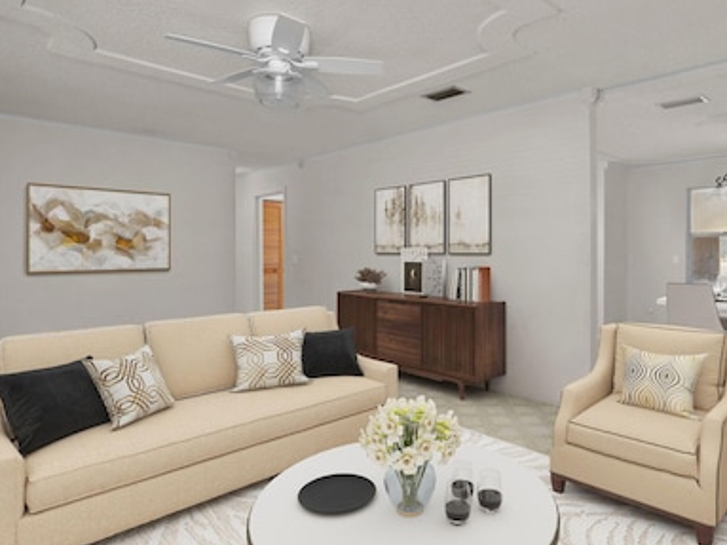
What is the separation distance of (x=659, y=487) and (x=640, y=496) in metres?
0.12

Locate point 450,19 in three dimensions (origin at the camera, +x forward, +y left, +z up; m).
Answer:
(2.85, -0.50, 1.42)

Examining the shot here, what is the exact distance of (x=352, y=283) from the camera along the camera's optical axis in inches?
252

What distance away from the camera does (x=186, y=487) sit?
2679 mm

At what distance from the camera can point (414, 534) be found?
1785 millimetres

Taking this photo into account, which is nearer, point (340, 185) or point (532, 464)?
point (532, 464)

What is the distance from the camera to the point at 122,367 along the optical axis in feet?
9.37

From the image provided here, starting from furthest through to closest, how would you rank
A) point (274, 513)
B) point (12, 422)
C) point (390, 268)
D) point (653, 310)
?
point (653, 310) > point (390, 268) > point (12, 422) > point (274, 513)

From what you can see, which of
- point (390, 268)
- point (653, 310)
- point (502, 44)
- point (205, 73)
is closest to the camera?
point (502, 44)

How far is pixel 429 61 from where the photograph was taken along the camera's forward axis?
11.5ft

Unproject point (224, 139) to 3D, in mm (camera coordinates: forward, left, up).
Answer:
(6093, 1518, 1514)

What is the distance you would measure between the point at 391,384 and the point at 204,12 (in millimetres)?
2493

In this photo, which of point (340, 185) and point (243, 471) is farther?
point (340, 185)

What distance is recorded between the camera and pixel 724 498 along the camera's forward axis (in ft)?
7.31

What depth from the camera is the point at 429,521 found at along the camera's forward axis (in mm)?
1855

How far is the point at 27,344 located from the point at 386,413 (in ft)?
6.39

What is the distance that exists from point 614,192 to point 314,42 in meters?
5.84

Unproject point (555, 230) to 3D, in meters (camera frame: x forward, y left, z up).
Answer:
(4.23, -1.63, 0.36)

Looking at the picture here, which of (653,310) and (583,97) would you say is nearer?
(583,97)

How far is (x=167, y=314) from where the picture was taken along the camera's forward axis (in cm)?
629

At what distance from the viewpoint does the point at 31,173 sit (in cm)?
545

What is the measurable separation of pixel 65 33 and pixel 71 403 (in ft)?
7.00

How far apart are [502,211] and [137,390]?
3222 mm
